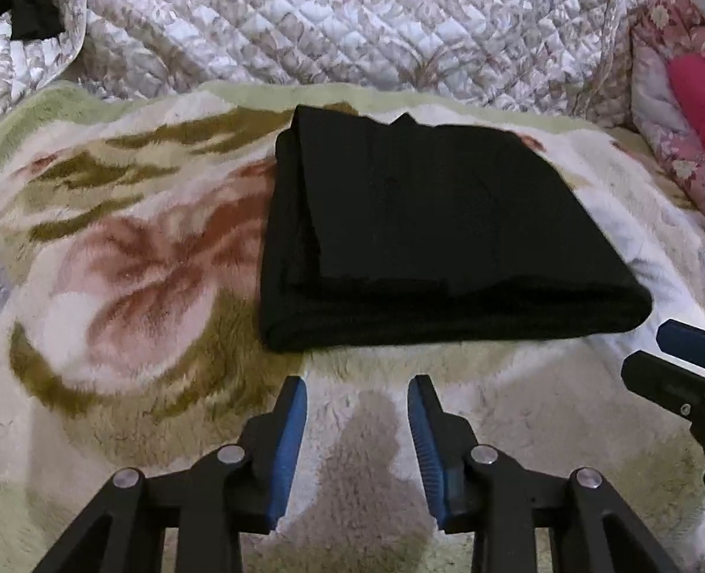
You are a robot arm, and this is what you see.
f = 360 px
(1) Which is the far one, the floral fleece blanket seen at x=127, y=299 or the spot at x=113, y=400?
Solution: It's the floral fleece blanket seen at x=127, y=299.
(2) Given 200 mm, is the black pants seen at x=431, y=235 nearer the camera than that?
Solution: Yes
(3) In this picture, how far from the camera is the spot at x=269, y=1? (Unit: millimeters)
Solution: It's 321 mm away.
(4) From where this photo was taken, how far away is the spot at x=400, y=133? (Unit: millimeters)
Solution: Close to 238 mm.
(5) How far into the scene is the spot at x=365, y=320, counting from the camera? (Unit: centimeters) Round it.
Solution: Roughly 14 cm.
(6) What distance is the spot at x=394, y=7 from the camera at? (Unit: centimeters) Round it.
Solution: Maybe 34 cm.
